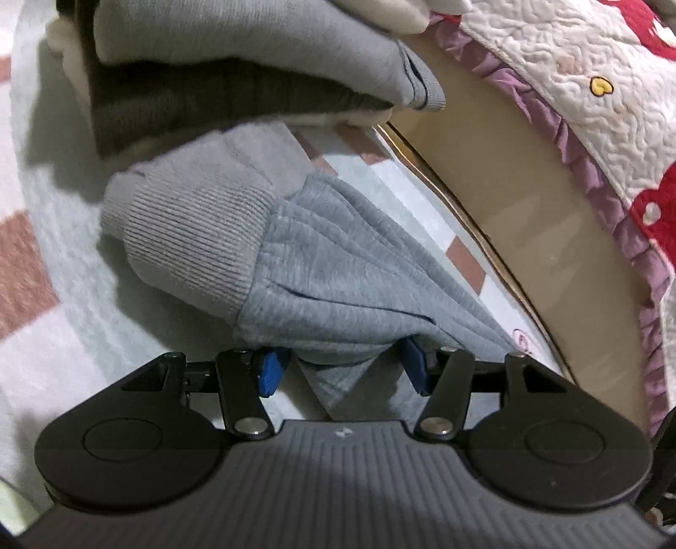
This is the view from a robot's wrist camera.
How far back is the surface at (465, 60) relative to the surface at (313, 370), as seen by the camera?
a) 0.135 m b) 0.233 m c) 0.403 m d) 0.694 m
b

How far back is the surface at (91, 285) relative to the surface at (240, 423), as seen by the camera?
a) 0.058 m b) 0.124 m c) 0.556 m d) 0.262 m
a

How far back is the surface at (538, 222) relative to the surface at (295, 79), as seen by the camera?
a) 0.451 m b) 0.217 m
b

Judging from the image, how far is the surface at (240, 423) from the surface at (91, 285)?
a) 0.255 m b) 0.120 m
b

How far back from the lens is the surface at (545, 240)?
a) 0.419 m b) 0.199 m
a

